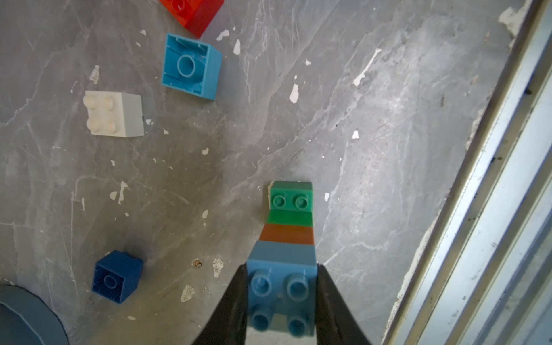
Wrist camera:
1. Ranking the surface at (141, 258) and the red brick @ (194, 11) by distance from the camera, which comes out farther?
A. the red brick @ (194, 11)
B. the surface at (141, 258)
B
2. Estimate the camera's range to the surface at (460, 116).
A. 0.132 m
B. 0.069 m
A
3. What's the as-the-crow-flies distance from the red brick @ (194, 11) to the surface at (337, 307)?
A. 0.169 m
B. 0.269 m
A
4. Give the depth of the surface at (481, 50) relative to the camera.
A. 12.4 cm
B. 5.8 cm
A
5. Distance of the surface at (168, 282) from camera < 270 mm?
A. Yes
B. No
A
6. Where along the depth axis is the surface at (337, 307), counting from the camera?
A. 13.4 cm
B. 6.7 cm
B
